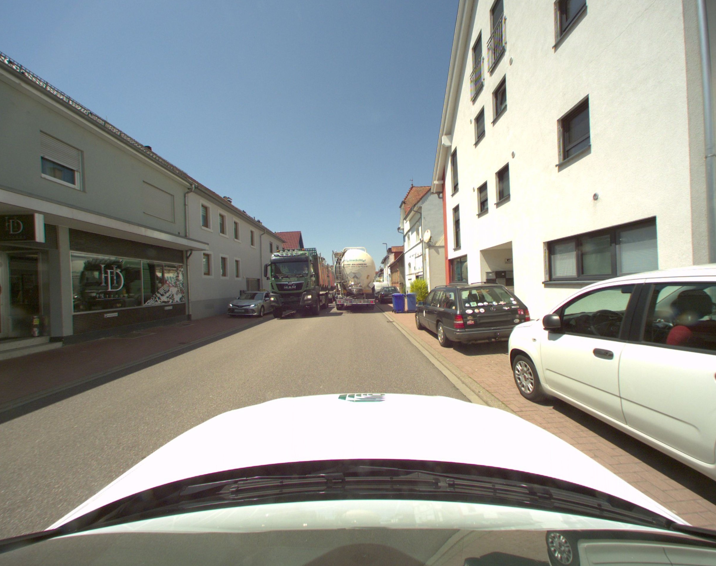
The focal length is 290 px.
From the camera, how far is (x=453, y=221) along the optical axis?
15391 millimetres

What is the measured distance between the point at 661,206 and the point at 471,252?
8.21m

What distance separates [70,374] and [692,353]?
8891 millimetres

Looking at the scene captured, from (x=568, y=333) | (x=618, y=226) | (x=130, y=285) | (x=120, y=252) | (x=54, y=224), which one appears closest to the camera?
(x=568, y=333)

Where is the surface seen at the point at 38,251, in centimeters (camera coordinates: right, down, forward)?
(-903, -87, 809)

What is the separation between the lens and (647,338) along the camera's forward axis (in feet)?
7.00

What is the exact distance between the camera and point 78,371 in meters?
5.85

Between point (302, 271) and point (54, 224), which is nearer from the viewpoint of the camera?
point (54, 224)

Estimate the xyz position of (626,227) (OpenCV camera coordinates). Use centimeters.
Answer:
(519, -106, 554)

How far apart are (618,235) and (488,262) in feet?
20.7

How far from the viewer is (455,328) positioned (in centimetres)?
592

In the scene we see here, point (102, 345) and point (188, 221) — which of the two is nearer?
point (102, 345)

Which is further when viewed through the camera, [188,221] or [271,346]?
[188,221]

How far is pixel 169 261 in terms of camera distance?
12.9 metres

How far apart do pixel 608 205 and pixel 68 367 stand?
461 inches

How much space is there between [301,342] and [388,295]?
55.0 ft

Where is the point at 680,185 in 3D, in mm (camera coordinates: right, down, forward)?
(4981, -1484, 4431)

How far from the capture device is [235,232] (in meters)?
20.8

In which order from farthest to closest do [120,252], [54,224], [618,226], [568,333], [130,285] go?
[130,285]
[120,252]
[54,224]
[618,226]
[568,333]

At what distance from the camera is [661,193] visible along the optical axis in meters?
4.71

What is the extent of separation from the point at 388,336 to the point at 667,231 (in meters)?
6.12

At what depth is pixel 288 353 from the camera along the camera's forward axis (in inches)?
260

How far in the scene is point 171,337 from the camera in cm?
978
